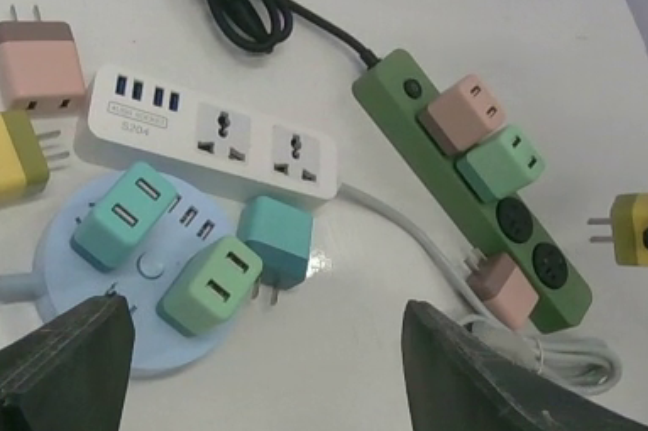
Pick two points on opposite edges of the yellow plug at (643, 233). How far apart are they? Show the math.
Actual span ≈ 4.3 cm
Endpoints: (643, 193), (643, 266)
Apparent span = 266 − 193 = 73 px
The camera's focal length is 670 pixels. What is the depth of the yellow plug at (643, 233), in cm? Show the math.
Distance from the camera = focal length × actual span / apparent span = 670 × 4.3 / 73 = 39.5 cm
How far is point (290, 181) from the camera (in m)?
0.401
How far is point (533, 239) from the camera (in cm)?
49.8
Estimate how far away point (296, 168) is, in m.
0.407
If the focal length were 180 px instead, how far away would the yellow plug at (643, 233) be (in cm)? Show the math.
Distance from the camera = focal length × actual span / apparent span = 180 × 4.3 / 73 = 10.6 cm
